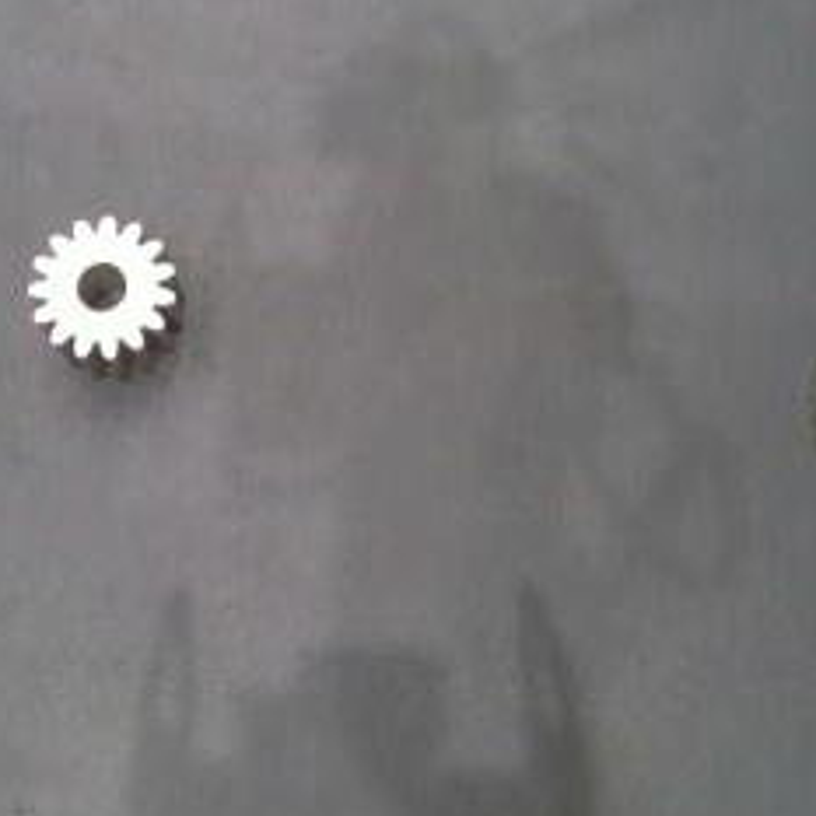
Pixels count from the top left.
1. Would the NumPy slice img[:, :img.shape[1] // 2] include the smaller gear at pixel x=106, y=316? Format: JSON
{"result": "yes"}
2. Rotate the picture 90 degrees anticlockwise: which edge, bottom or top, is the smaller gear at pixel x=106, y=316 now closer to? Format: JSON
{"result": "bottom"}
